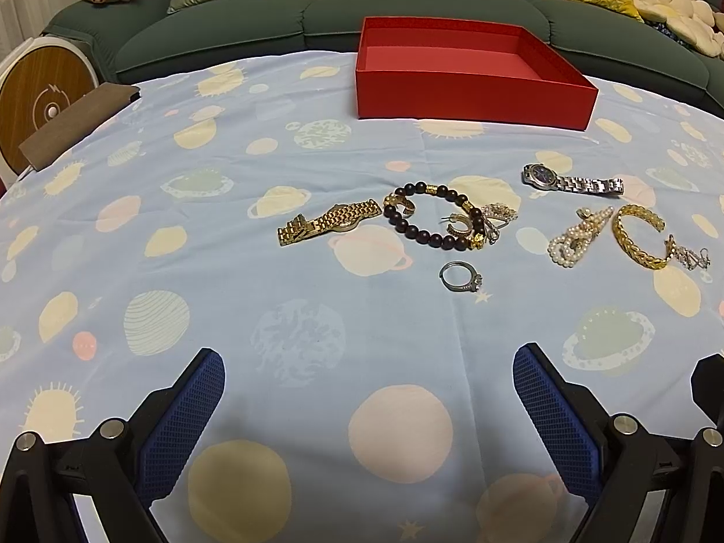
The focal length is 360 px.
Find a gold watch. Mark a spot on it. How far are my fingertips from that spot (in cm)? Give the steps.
Where the fingertips would meet: at (370, 345), depth ≈ 13.1 cm
Gold watch: at (329, 222), depth ≈ 23.4 cm
Ahead = object depth - fingertip depth = 23.4 - 13.1 = 10.3 cm
Right of the fingertips ≈ -2.7 cm
Down from the fingertips ≈ -5.4 cm
Distance = √(ahead² + right² + down²) = √(10.3² + (-2.7)² + (-5.4)²) = 11.9 cm
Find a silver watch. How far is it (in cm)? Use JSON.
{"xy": [573, 181], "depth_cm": 25.4}
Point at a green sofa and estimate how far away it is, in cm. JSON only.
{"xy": [428, 7], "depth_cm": 81.9}
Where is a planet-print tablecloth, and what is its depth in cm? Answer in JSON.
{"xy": [230, 222], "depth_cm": 23.9}
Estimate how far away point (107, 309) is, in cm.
19.0
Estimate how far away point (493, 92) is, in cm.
29.2
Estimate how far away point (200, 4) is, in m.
0.991
